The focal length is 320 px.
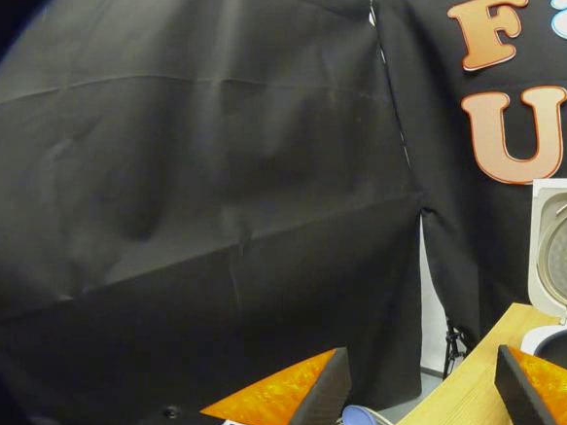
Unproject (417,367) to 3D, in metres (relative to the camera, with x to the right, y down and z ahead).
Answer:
(0.530, 0.785, 1.124)

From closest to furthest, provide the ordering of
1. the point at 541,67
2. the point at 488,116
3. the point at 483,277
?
1. the point at 541,67
2. the point at 488,116
3. the point at 483,277

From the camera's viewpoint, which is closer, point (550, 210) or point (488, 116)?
point (550, 210)

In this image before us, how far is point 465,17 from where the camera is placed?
73.1 centimetres

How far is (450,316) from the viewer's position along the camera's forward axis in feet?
3.369

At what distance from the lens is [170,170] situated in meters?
0.572

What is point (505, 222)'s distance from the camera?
2.529ft

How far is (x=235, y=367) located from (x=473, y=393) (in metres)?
0.499

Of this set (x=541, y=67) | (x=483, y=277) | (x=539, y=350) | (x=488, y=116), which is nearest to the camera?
(x=539, y=350)

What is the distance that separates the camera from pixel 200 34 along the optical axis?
603mm

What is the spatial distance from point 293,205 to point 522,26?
34.96 inches

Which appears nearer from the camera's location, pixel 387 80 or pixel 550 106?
pixel 550 106

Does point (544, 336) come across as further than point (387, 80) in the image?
No

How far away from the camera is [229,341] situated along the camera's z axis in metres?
0.612

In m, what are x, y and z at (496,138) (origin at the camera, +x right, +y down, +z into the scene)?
(0.603, -0.267, 0.735)

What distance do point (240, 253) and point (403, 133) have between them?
0.751 metres

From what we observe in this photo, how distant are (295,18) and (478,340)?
1.474 m

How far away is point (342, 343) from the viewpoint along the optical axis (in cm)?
83.9

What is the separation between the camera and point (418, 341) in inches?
44.09

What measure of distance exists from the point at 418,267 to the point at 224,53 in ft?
3.337

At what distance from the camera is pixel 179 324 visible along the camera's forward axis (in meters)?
0.555

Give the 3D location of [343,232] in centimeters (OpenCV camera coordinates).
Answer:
(16.0, 6.2, 81.7)

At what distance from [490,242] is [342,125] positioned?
656 mm
